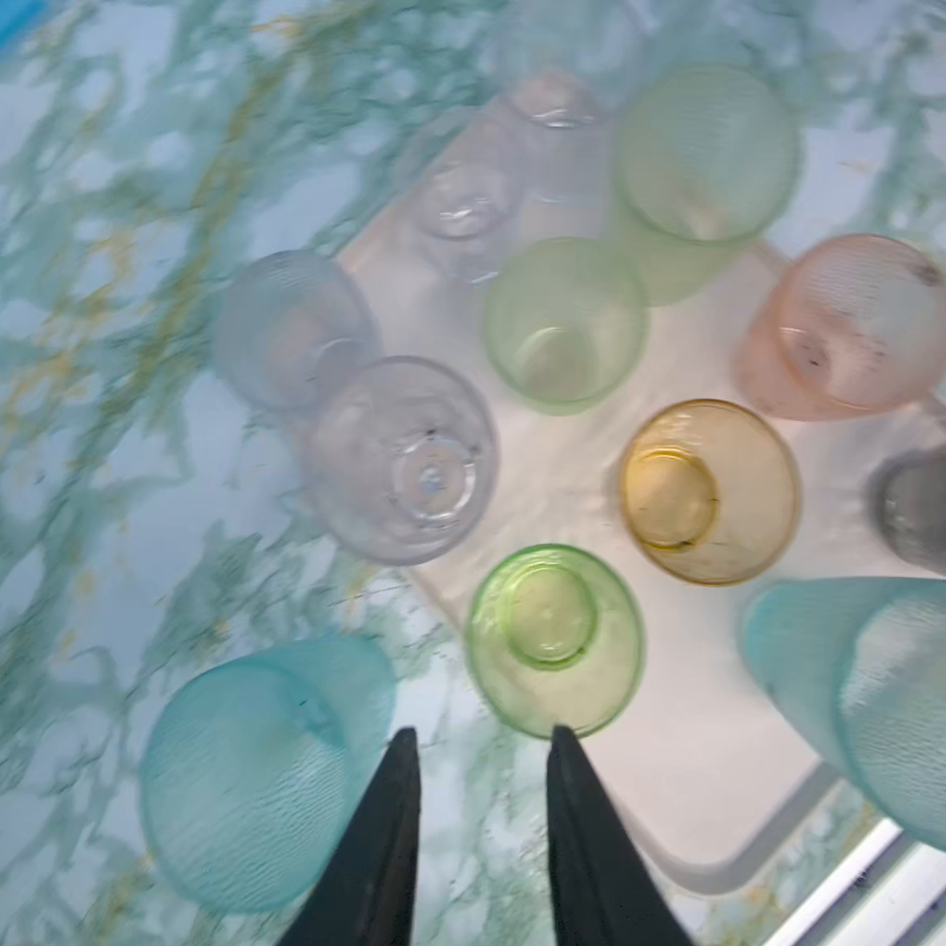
True or false: from the camera, it is false that the pale green dimpled tumbler seen at x=923, y=678 is right of the dimpled teal-blue tumbler seen at x=267, y=738?
false
On a slide of this picture viewed from its reverse side, which way from the dimpled teal-blue tumbler seen at x=267, y=738 is the pale green dimpled tumbler seen at x=923, y=678, right or left?
left
Looking at a transparency of this image from the side where it reads correctly, is the tray seen at x=715, y=778 to the right or left?
right
